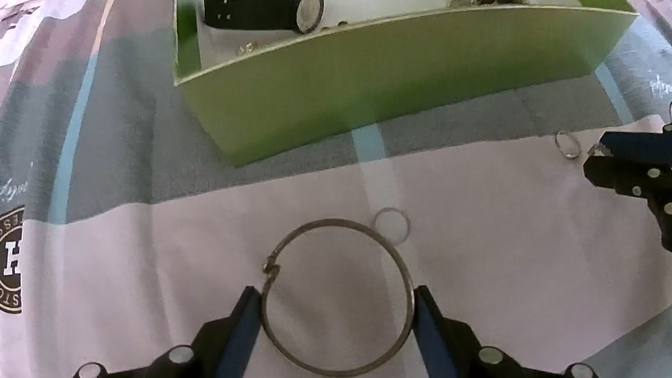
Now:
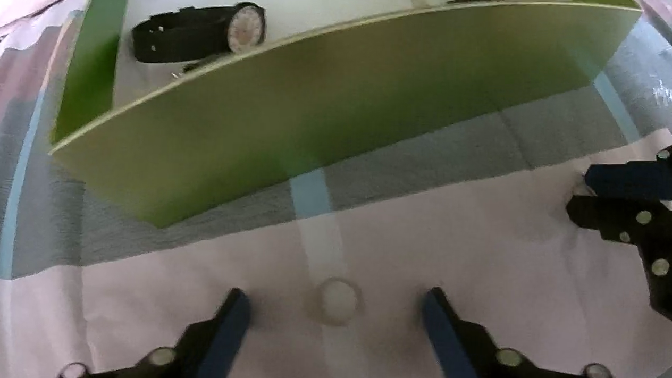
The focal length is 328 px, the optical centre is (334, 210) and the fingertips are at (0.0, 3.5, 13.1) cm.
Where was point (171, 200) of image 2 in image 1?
[254, 141]
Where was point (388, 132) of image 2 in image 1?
[429, 99]
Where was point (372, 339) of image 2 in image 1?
[420, 257]
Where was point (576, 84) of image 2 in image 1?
[580, 73]
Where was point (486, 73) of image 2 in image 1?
[503, 58]
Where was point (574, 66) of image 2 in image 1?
[579, 58]
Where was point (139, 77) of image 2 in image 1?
[209, 40]
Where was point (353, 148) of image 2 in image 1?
[401, 109]
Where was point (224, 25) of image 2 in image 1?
[292, 4]
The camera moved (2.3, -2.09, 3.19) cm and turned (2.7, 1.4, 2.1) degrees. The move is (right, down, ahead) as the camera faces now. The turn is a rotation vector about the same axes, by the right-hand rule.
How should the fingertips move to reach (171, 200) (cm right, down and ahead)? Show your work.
In image 1: (254, 141)
Lens distortion: too large to triangulate
Depth ~ 11.9 cm
Right of the camera ~ -6.5 cm
Down from the camera ~ -0.4 cm
From the fingertips = (right, down, depth) - fingertips = (-6.5, -0.4, 11.9) - (0.0, 3.5, 13.1) = (-6.5, -3.9, -1.2) cm
If I closed now, would that point be between the fingertips? no
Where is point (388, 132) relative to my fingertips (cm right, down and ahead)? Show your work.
In image 1: (429, 99)
Lens distortion: too large to triangulate
Depth ~ 13.5 cm
Right of the camera = (x - centre x) * depth / focal length = (388 - 334) * 13.5 / 328 = 2.2 cm
Down from the camera = (y - centre y) * depth / focal length = (132 - 210) * 13.5 / 328 = -3.2 cm
From the fingertips = (right, down, depth) - fingertips = (2.2, -3.2, 13.5) - (0.0, 3.5, 13.1) = (2.2, -6.7, 0.4) cm
If I closed now, would that point be between the fingertips? no
